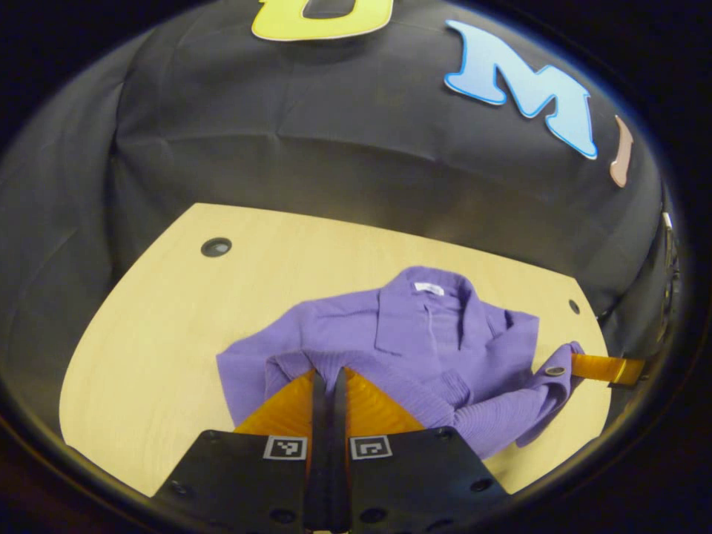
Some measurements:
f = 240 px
Query: 100 mm — is the light wooden table at x=166, y=319 closer than that to the camera? Reply YES or NO.
Result: NO
Query: How much further from the lens than the surface at x=383, y=407 is the purple knitted garment at x=417, y=334? Roughly is fine.
Result: ~220 mm
Query: Distance of the surface at x=346, y=420 from the lens? Roughly is fine.
Result: ~82 mm
Query: what depth is the surface at x=366, y=414 at
Roughly is fine.
Result: ~88 mm
Query: What's nearer the camera in this picture, the surface at x=360, y=213 or the surface at x=308, y=325?
Result: the surface at x=308, y=325
